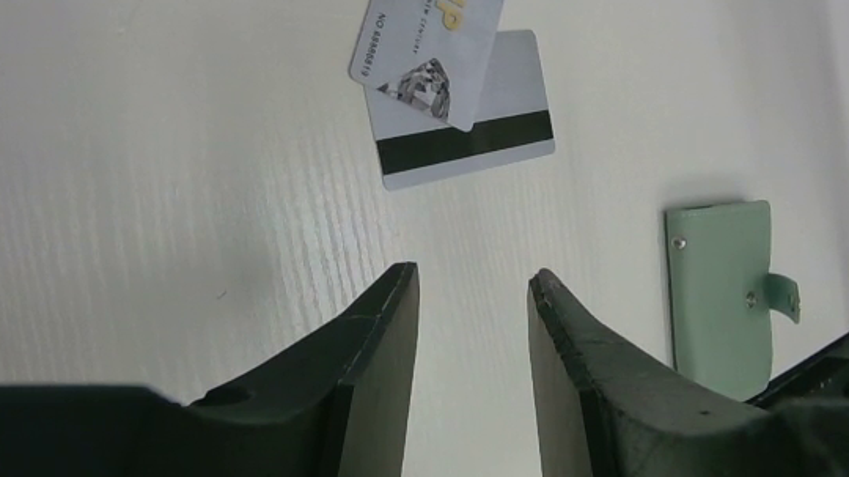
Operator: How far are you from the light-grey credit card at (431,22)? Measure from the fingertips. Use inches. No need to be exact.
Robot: 5 in from the fingertips.
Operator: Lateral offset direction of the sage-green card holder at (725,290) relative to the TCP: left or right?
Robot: Right, I think.
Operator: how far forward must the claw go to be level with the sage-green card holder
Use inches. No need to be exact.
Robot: Estimated 4 in.
